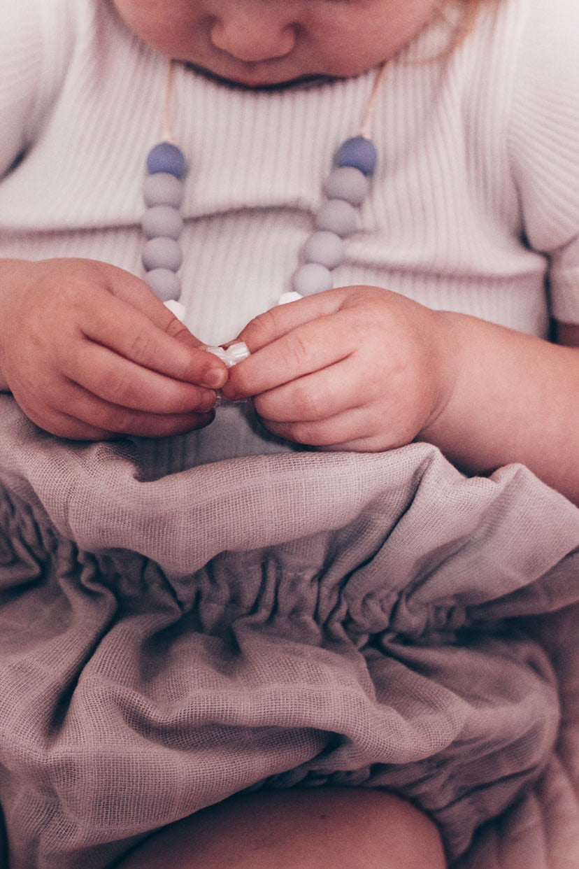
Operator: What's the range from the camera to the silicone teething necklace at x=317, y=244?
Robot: ~40.2 cm
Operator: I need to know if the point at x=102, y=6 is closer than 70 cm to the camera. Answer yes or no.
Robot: Yes
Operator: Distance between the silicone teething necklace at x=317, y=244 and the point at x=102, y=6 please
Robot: ~13.2 cm
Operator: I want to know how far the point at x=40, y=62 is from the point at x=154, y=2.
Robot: ~7.0 cm
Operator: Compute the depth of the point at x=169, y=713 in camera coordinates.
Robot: ~31.6 cm
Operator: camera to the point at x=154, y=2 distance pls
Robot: ~36.8 cm
